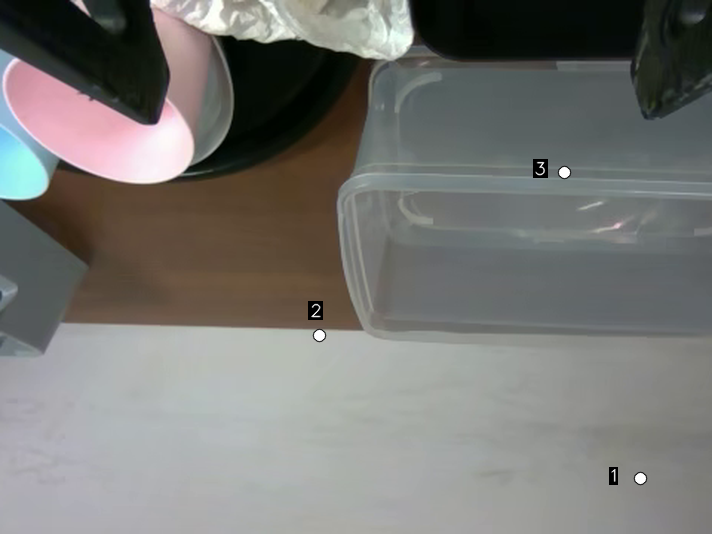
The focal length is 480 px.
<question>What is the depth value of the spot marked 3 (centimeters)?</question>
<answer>From where the picture was taken, the spot marked 3 is about 21.0cm away.</answer>
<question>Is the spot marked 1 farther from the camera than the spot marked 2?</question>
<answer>No</answer>
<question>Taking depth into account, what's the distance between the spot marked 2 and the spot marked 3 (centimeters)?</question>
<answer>A string stretched from the spot marked 2 to the spot marked 3 would measure 47.3cm.</answer>
